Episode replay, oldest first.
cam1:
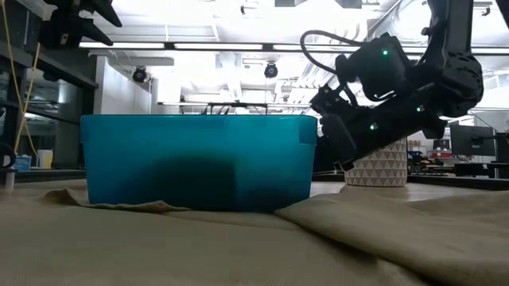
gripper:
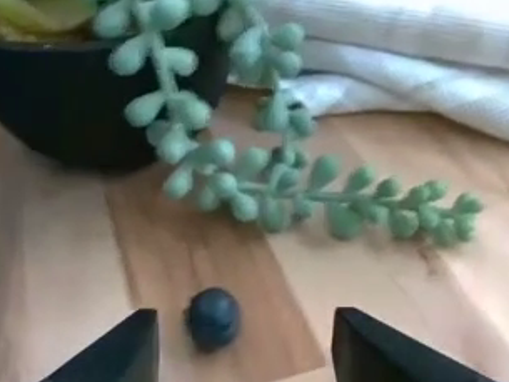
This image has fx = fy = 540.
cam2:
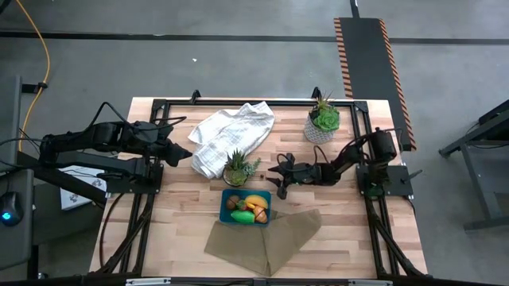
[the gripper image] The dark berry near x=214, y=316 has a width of 0.014 metres.
